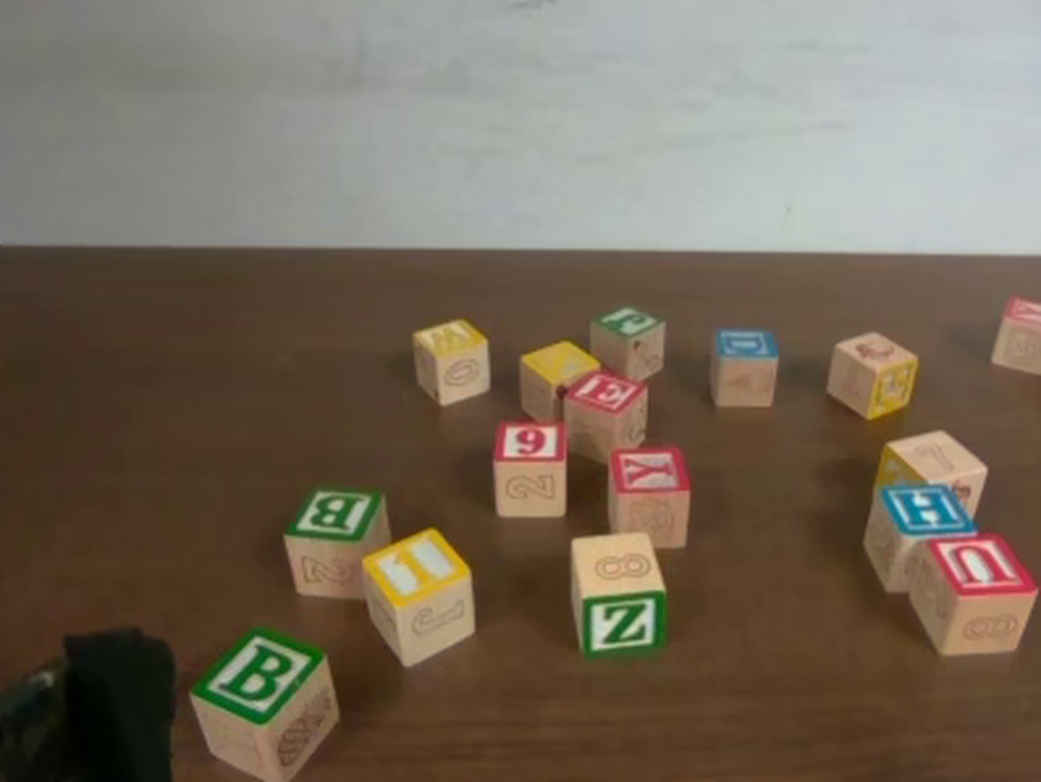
**Compared to the blue-lettered cube at x=919, y=513, is the ladybug-marked cube at x=266, y=707 more to the left or to the right in this photo?**
left

**Is the ladybug-marked cube at x=266, y=707 broader than 0.02 metres? True or false?**
true

**To be placed on the ladybug-marked cube at x=266, y=707, does the blue-lettered cube at x=919, y=513 have to go down or up in the frame?**
down

